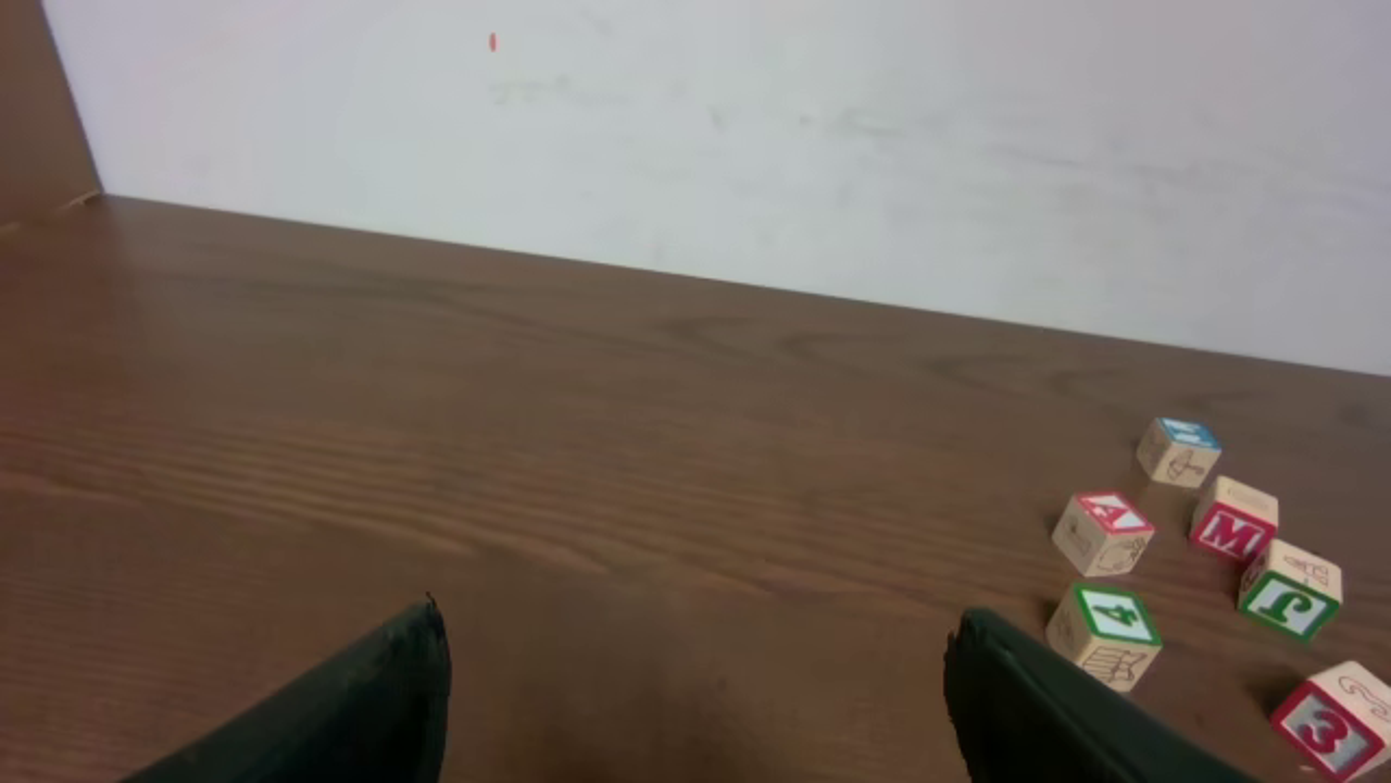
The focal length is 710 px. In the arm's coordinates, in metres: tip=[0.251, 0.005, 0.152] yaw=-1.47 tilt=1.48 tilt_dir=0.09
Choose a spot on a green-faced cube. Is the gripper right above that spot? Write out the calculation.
Green-faced cube: at (1107, 634)
Where the gripper would land: below the image
Error right in the image ≈ 0.185 m
Error up in the image ≈ 0.130 m
Image right, in the arm's axes = (cos(yaw), sin(yaw)) = (cos(-1.47), sin(-1.47)) = (0.101, -0.995)
Image up, in the arm's axes = (-sin(yaw), cos(yaw)) = (0.995, 0.101)
Move = error right × image right + error up × image up = 0.185 × (0.101, -0.995) + 0.130 × (0.995, 0.101) = (0.148, -0.171) m
New position = tip + move = (0.251, 0.005) + (0.148, -0.171) = (0.399, -0.166) m
Length of the move = √(0.148² + (-0.171)²) = 0.226 m
Lined up (within 0.02 m)? 0.226 ≥ 0.02, so no
